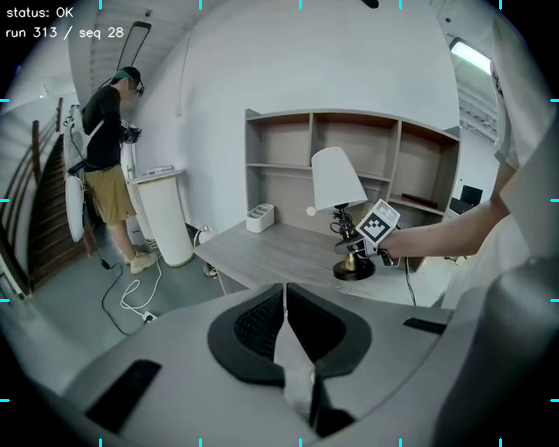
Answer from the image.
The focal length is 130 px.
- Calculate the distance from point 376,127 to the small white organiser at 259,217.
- Estimated: 67.7 cm.
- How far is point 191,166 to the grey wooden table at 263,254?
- 110.2 cm or so.
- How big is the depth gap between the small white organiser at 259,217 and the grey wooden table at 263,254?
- 12.8 cm.
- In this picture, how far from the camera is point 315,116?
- The depth is 42.2 cm.
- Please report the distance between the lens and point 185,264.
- Looks like 99.1 cm.
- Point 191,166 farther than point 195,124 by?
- By about 19.5 cm.
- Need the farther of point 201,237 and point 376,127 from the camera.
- Point 201,237 sits farther back.
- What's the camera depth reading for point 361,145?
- It's 46.9 cm away.
